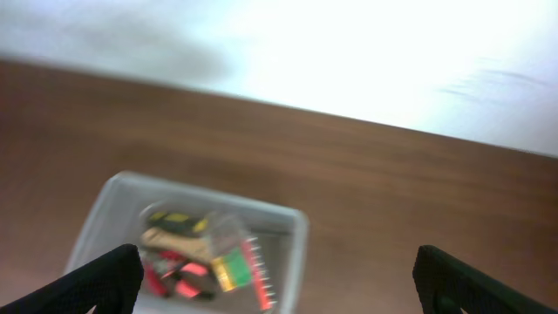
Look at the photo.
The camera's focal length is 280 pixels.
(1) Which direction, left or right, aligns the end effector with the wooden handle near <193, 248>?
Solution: left
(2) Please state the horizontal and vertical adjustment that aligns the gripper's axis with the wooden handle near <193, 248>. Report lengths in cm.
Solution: left by 14.5 cm, then down by 27.4 cm
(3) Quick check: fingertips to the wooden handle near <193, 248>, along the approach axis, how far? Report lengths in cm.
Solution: about 30.2 cm
